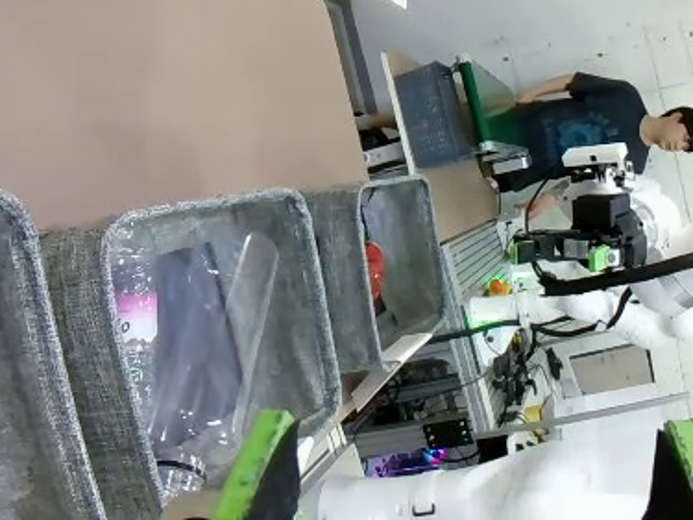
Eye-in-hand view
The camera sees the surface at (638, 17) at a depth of 3.2 m.
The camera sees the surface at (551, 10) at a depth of 3.3 m.
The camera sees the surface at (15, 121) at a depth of 0.5 m.
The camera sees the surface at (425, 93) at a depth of 2.0 m.
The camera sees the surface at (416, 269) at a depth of 1.1 m.
